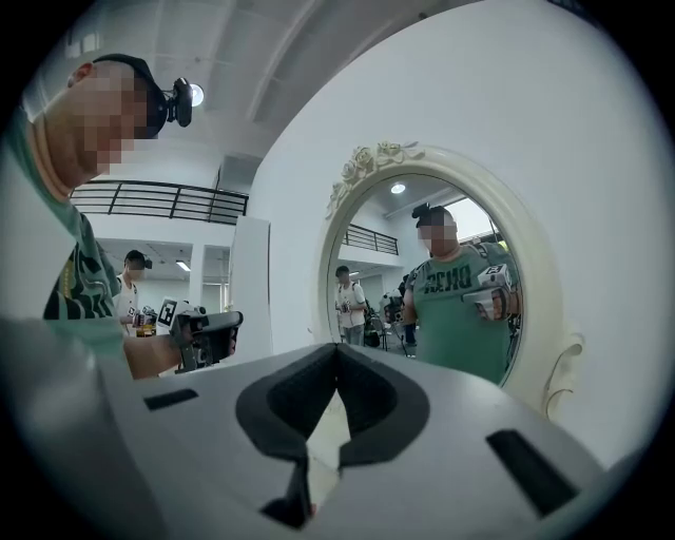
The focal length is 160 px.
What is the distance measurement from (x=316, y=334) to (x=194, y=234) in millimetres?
3355

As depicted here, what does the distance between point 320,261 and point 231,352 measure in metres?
0.33

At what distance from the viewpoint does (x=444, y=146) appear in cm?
20.1

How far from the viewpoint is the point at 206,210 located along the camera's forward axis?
2812 millimetres

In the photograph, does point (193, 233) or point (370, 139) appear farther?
point (193, 233)

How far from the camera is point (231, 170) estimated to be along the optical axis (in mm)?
3430

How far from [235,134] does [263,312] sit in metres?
4.75

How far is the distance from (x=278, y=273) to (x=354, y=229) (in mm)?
619

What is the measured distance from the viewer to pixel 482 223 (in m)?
0.19

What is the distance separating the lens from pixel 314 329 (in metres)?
0.48

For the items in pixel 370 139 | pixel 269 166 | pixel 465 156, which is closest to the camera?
pixel 465 156

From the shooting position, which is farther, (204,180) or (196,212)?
(204,180)

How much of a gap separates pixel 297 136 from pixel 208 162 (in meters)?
4.32

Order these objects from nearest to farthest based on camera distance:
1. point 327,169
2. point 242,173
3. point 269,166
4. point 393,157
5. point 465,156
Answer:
point 465,156 < point 393,157 < point 327,169 < point 269,166 < point 242,173

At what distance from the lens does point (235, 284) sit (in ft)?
3.15

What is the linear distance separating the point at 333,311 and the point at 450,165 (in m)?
0.45

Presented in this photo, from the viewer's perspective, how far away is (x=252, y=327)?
965 mm

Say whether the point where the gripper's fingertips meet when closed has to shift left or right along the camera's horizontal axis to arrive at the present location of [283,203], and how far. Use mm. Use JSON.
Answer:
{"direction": "left", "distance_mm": 327}

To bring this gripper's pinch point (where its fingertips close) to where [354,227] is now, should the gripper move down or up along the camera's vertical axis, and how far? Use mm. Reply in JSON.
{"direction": "up", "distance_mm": 167}

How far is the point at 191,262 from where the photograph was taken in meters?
2.27

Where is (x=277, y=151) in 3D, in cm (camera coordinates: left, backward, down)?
(58.3, -128.5, -113.7)

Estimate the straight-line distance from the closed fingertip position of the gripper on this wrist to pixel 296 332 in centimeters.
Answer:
62.3

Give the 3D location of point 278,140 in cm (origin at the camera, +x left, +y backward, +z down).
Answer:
(62.2, -135.3, -134.5)

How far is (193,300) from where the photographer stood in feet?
7.17

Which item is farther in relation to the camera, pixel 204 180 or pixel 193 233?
pixel 204 180

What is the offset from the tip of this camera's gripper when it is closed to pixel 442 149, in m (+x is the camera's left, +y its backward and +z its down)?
(-0.181, -0.095, -0.253)

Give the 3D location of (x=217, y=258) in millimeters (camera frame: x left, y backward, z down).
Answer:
(2633, -3007, -218)
